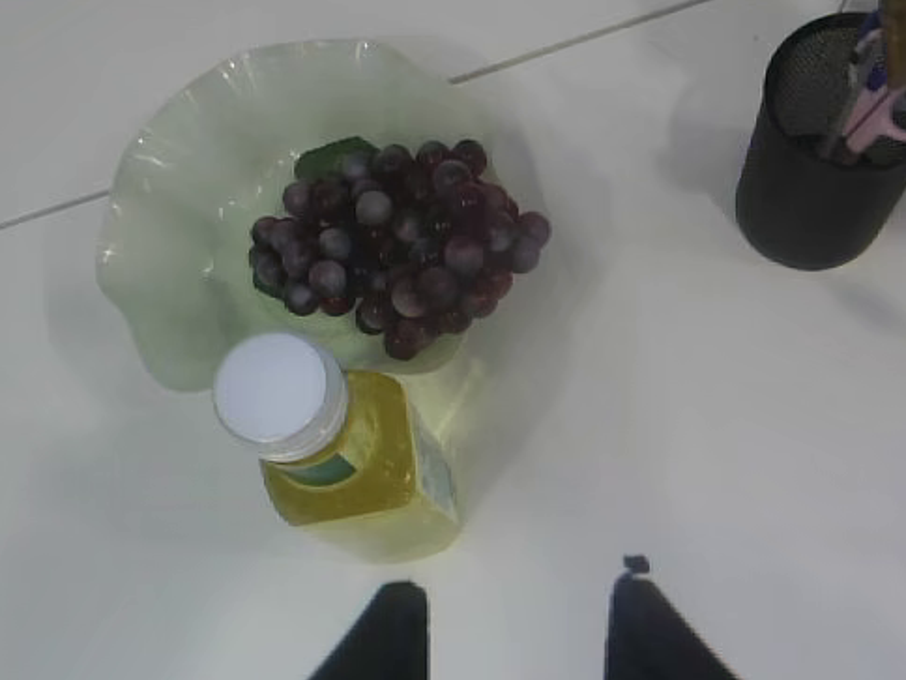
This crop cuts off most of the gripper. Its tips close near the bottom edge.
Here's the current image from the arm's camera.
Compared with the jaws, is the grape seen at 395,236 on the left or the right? I'm going with left.
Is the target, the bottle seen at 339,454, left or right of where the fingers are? Confirmed: left.
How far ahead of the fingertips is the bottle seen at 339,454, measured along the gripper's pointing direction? Something like 19.6cm.
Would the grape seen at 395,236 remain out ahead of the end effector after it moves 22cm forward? Yep.
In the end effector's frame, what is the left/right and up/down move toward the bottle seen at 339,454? It's 6.0cm to the left and 5.7cm down in the gripper's frame.
